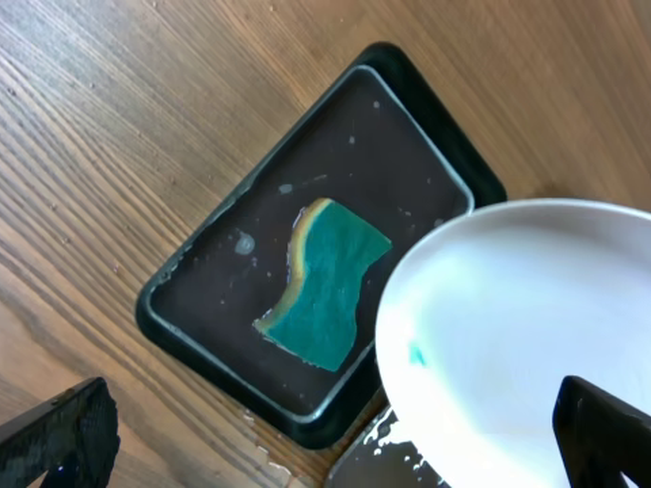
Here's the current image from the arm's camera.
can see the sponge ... Yep.
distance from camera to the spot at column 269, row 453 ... 35.6 cm.
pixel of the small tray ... column 240, row 244
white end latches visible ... Nope.
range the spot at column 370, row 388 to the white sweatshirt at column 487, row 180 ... White sweatshirt not visible.
